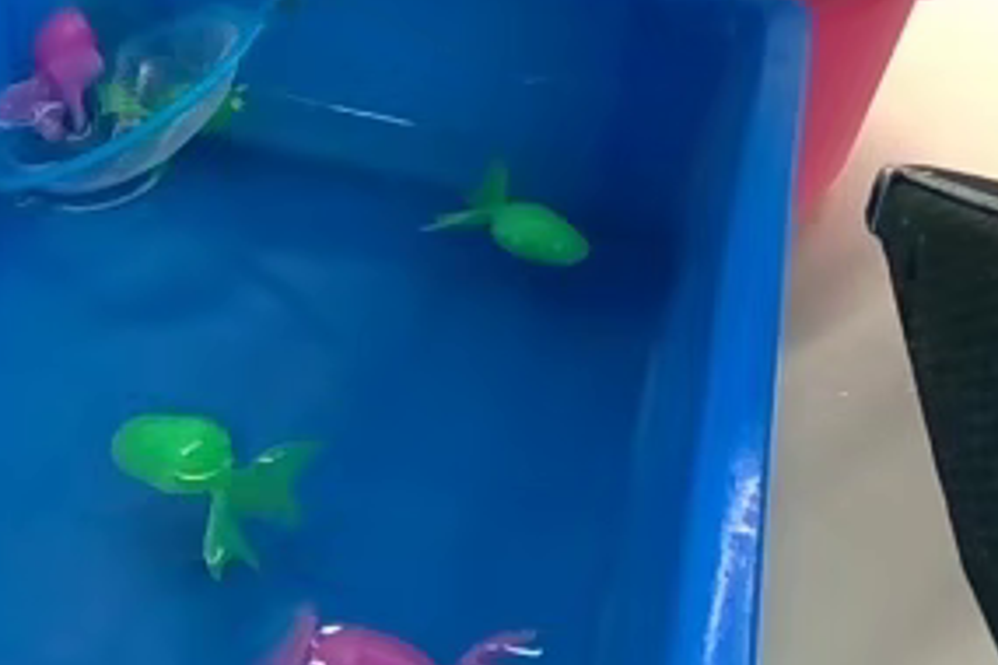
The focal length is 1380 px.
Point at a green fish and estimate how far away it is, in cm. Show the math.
Location: (176, 453)
Edge pixels: (133, 478), (296, 517)
Span in the image = √((296 − 133)² + (517 − 478)²) = 168 px
Actual span ≈ 3.1 cm
Depth = focal length × actual span ÷ span in the image = 1380 × 3.1 ÷ 168 = 25.5 cm
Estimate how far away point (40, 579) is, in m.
0.24
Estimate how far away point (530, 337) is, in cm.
30.3
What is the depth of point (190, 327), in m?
0.30
